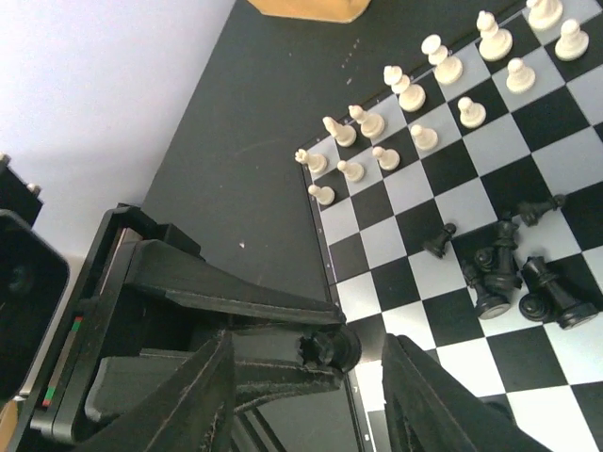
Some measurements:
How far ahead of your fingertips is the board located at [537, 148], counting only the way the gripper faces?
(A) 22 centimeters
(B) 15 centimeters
B
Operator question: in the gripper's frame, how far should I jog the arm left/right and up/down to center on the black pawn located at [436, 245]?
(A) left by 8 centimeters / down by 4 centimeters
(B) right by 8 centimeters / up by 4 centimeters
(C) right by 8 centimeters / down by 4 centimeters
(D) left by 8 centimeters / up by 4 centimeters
C
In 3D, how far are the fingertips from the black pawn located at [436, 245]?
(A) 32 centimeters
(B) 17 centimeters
B
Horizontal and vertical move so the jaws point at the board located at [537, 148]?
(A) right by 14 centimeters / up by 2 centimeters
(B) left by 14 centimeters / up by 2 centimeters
A
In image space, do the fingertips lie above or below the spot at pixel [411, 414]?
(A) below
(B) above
B
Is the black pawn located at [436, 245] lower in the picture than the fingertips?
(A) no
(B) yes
A
